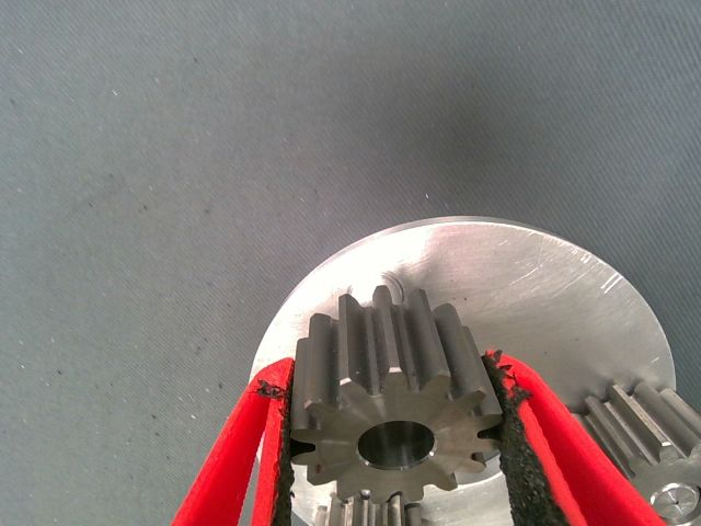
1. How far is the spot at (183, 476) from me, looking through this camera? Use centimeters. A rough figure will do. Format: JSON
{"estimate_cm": 16}
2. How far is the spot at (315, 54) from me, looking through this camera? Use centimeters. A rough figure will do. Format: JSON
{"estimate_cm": 11}
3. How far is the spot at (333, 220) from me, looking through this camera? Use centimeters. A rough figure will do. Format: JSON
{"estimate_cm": 13}
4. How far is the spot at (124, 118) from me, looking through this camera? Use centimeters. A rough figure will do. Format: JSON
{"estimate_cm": 12}
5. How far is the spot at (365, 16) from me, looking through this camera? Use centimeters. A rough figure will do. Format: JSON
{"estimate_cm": 11}
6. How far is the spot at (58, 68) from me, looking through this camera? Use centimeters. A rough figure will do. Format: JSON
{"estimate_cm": 12}
